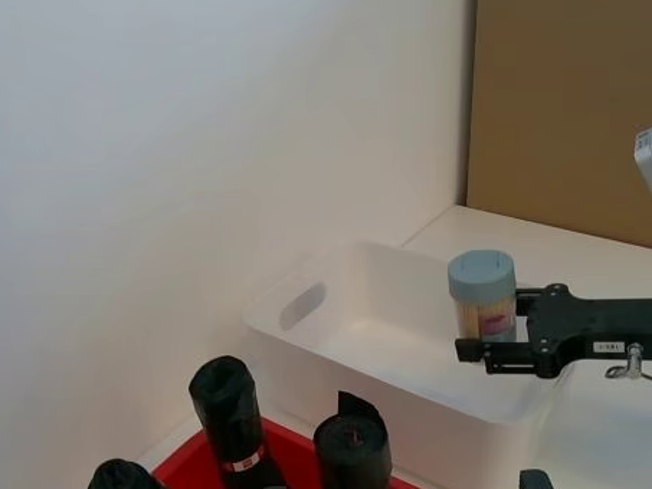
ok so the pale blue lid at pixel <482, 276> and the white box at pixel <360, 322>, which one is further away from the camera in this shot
Probably the white box.
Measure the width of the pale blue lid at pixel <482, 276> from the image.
4.9cm or so.
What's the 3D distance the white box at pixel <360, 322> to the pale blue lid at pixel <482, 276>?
Looks like 31.1cm.
